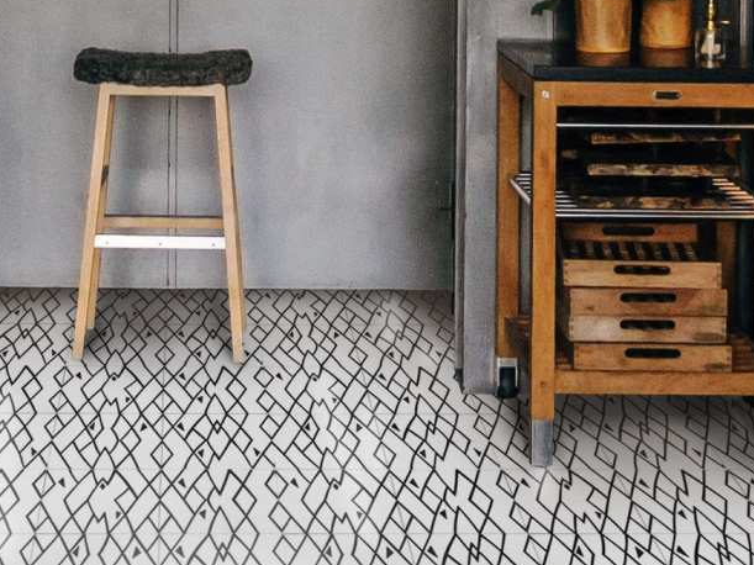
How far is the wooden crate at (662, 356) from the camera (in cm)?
365.8
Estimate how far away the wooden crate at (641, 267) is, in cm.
366.4
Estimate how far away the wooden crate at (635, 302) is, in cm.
365.6
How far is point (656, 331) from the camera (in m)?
3.650
